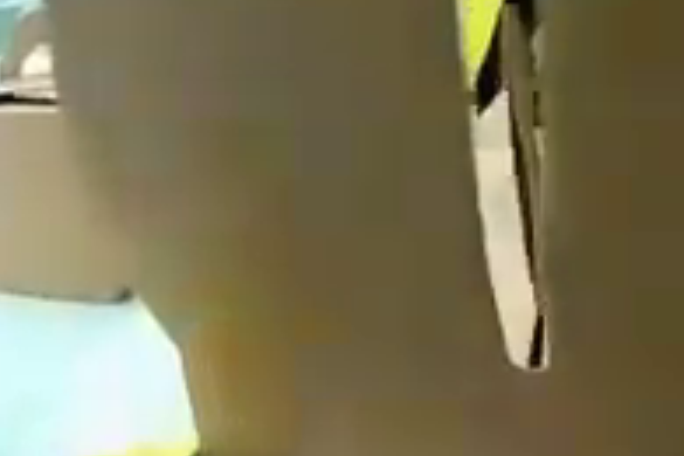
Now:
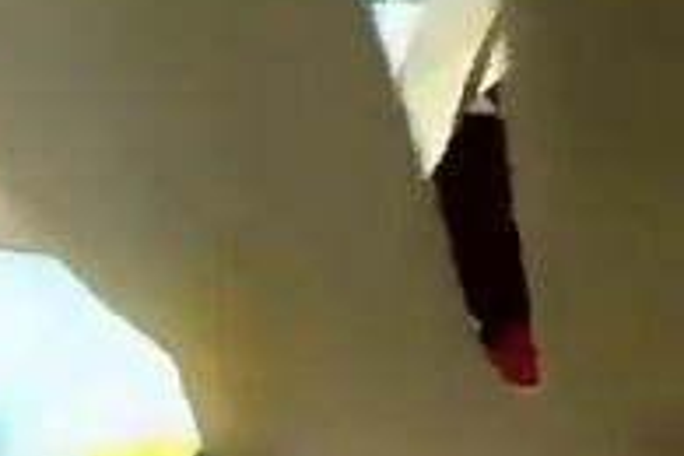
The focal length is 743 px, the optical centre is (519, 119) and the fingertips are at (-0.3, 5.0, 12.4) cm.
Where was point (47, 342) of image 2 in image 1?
[27, 381]
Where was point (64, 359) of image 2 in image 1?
[46, 400]
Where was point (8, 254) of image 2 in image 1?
out of view
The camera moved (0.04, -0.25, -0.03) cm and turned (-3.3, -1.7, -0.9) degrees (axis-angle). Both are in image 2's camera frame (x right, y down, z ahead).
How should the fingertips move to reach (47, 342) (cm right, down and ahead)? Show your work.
In image 1: (27, 381)
Lens distortion: too large to triangulate
Depth by eye ≈ 21.4 cm
Right of the camera ≈ -16.6 cm
Down from the camera ≈ 7.8 cm
From the fingertips = (right, down, depth) - fingertips = (-16.6, 7.8, 21.4) - (-0.3, 5.0, 12.4) = (-16.3, 2.8, 9.0) cm
Would the fingertips close on that exact spot? no
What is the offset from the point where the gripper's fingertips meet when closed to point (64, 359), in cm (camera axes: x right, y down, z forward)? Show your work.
In image 1: (46, 400)
Lens distortion: too large to triangulate
Depth by eye ≈ 20.5 cm
Right of the camera ≈ -15.2 cm
Down from the camera ≈ 8.0 cm
From the fingertips = (right, down, depth) - fingertips = (-15.2, 8.0, 20.5) - (-0.3, 5.0, 12.4) = (-14.9, 3.0, 8.1) cm
Would the fingertips close on that exact spot? no
